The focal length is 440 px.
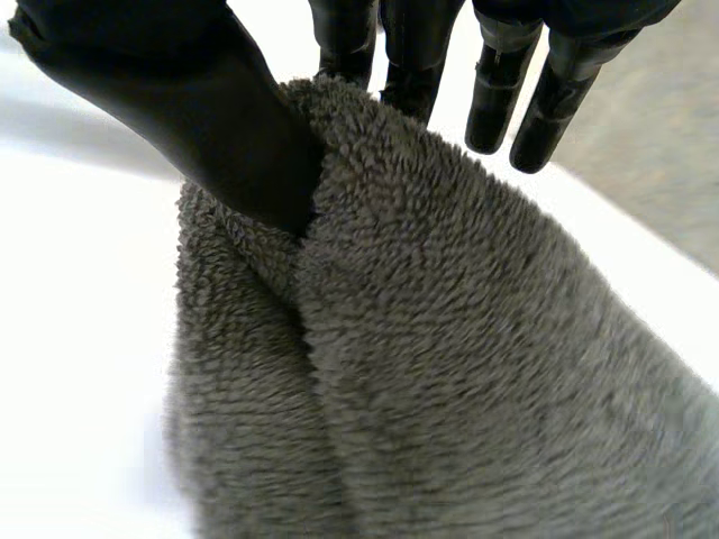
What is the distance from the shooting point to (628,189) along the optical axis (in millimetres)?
689

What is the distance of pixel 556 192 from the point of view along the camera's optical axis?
2.176 ft

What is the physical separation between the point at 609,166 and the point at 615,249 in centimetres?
24.4

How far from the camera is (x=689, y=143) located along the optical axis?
61.8 cm

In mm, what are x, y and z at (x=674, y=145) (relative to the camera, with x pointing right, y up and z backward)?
(462, 175, -634)

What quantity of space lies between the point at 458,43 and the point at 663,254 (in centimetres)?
44.1

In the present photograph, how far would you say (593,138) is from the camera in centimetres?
74.5

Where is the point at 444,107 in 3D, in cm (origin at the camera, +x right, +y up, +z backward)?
(15.6, 27.8, -77.4)

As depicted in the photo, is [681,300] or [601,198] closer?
[681,300]

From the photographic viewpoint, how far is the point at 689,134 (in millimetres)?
619

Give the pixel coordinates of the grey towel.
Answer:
(449, 361)

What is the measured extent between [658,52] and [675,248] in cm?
30.0

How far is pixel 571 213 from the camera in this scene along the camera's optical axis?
1.967 ft

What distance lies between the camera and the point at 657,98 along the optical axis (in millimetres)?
657

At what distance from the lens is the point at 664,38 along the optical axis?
2.143 ft

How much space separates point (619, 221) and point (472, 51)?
0.36 meters
